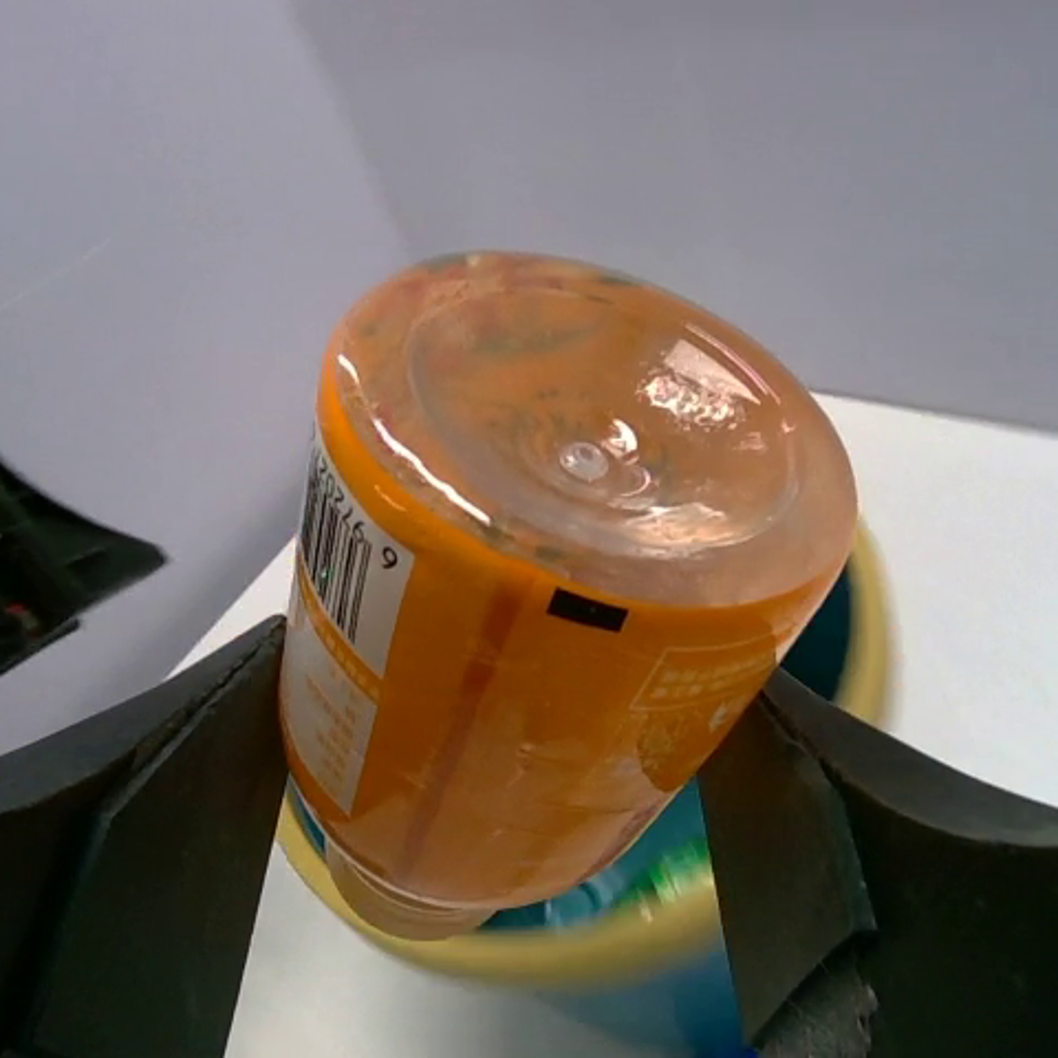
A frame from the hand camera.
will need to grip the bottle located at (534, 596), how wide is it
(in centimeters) ~5.5 cm.
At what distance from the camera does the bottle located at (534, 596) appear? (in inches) ~3.0 in.
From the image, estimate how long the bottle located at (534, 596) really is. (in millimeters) ~85 mm.
